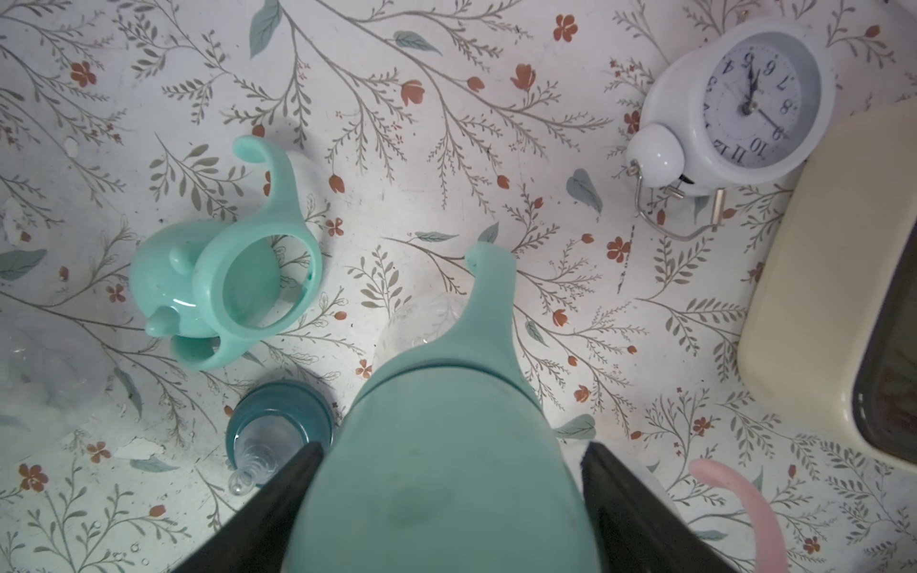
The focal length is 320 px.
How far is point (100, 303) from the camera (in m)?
0.211
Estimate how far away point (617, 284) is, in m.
0.230
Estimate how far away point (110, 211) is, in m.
0.207
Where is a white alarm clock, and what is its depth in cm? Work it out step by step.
Location: (740, 104)
Edges: (694, 51), (767, 180)
Size in the image = √((767 - 694)² + (180 - 51)²) = 148 px
True size ≈ 8.2 cm
Depth = focal length × true size / size in the image = 320 × 8.2 / 148 = 17.7 cm
